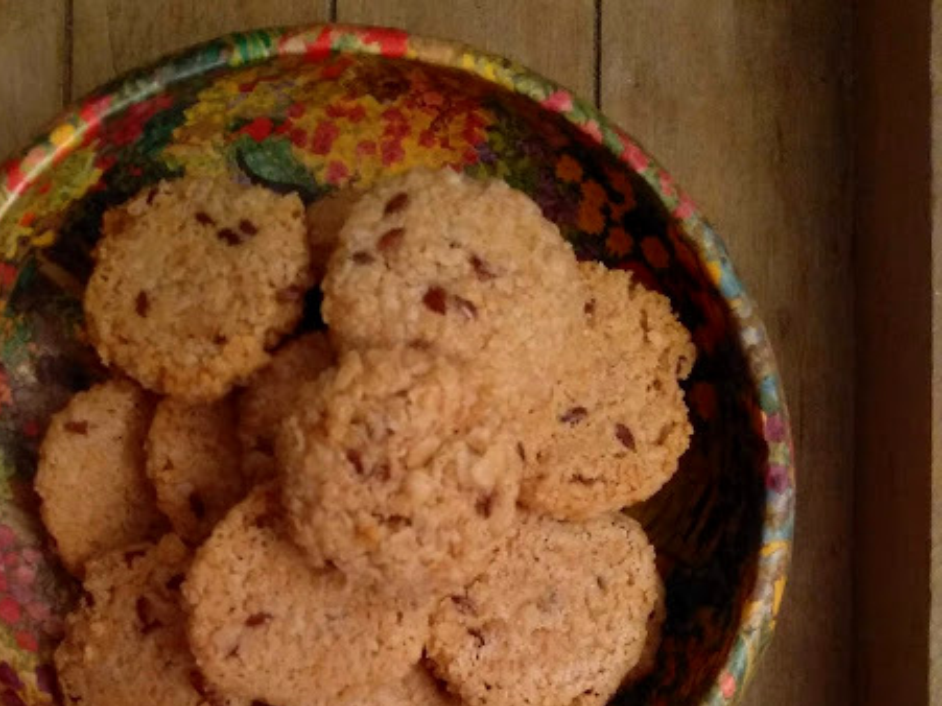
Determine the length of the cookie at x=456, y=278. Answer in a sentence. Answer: The object referred to as the cookie at x=456, y=278 is roughly 0.055m long.
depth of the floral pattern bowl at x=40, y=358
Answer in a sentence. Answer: Looking through the camera, the floral pattern bowl at x=40, y=358 is about 0.515m away.
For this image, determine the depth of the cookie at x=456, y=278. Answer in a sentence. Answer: In this image, the depth of the cookie at x=456, y=278 is roughly 0.460m.
